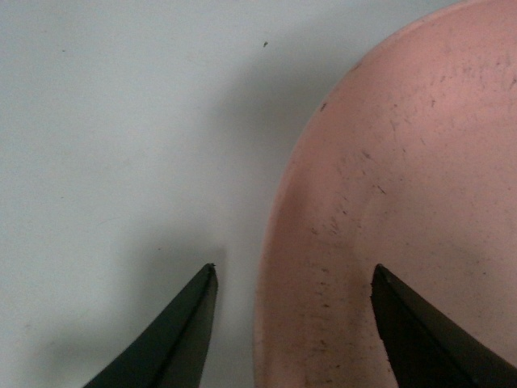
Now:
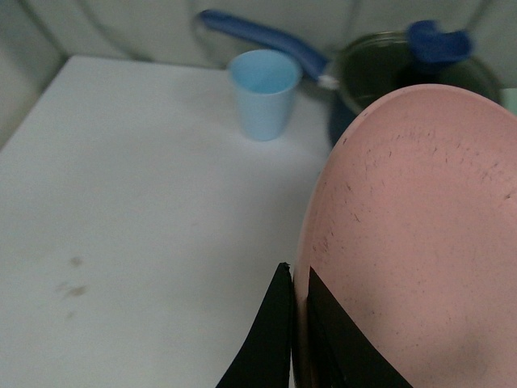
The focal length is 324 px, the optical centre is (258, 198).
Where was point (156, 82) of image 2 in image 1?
out of view
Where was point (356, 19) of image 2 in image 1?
out of view
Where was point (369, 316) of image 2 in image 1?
moved
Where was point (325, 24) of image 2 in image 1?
out of view
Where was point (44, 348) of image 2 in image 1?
out of view
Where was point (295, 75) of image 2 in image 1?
out of view
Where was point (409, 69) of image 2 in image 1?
out of view
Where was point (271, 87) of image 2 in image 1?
out of view
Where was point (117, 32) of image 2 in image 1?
out of view
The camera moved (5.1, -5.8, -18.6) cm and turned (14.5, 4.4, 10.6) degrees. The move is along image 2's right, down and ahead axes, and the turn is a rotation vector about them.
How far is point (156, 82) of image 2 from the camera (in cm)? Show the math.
In image 1: out of view, so can't triangulate
Depth by eye ≈ 45.9 cm
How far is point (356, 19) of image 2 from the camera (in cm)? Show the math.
In image 1: out of view, so can't triangulate
Depth by eye ≈ 35.7 cm
